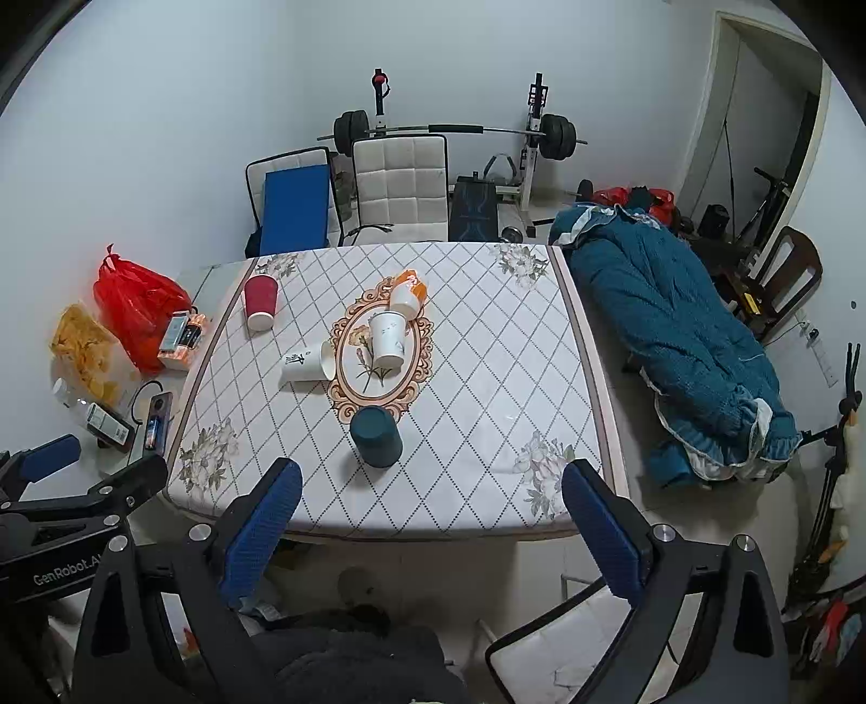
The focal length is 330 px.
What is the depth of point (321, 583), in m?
0.963
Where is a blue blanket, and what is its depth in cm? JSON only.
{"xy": [708, 367], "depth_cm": 91.1}
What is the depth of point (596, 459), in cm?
50.8
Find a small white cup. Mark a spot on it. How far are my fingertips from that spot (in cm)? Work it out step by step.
Where the fingertips would meet: pixel (432, 460), depth: about 12.9 cm
Small white cup: pixel (389, 324), depth: about 59.9 cm
Ahead = object depth - fingertip depth = 59.9 - 12.9 = 47.0 cm
Right of the fingertips: about -7.5 cm
Down from the fingertips: about -11.6 cm
Straight-line distance = sqrt(ahead^2 + right^2 + down^2) = sqrt(47.0^2 + (-7.5)^2 + (-11.6)^2) = 49.0 cm
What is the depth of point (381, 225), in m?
1.410
